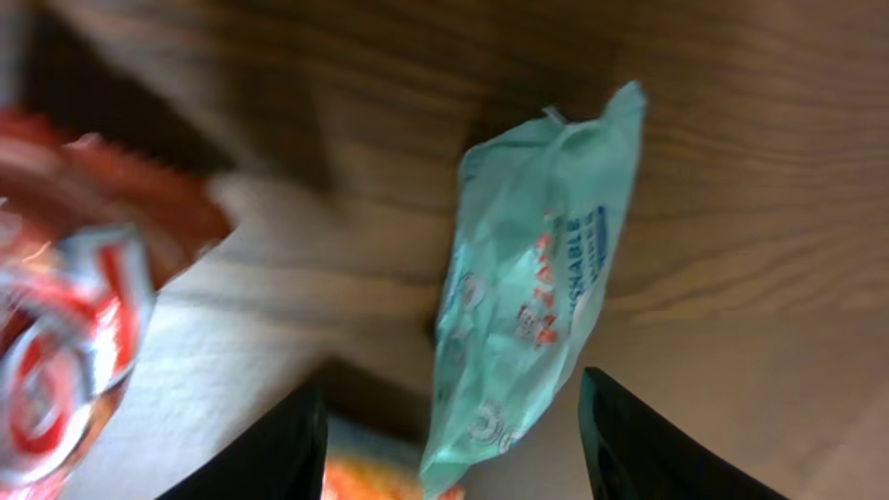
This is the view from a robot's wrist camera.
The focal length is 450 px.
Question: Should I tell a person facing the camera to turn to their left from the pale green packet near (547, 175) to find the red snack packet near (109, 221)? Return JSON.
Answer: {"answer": "no"}

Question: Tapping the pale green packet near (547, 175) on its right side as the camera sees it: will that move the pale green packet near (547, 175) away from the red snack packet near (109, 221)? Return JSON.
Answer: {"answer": "no"}

